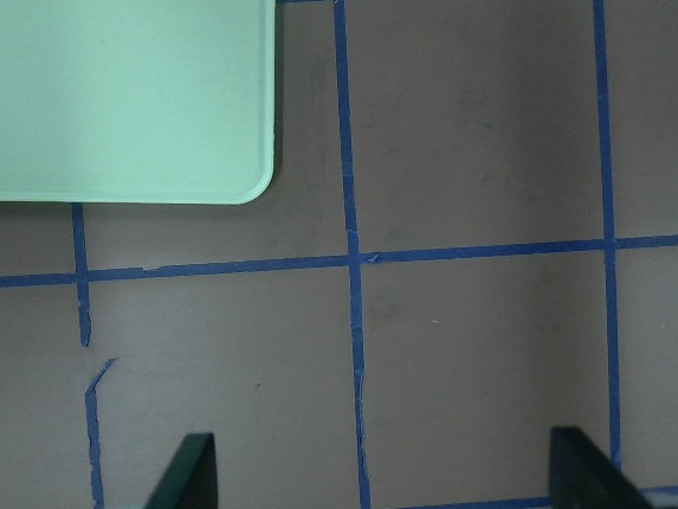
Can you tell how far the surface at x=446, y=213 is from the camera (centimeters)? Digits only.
50.1
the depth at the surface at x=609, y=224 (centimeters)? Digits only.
50.8
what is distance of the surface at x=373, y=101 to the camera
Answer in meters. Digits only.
0.492
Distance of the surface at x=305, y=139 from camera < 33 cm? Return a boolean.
false
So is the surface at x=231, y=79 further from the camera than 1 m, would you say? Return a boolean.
false
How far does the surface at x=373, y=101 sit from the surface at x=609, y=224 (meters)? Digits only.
0.246
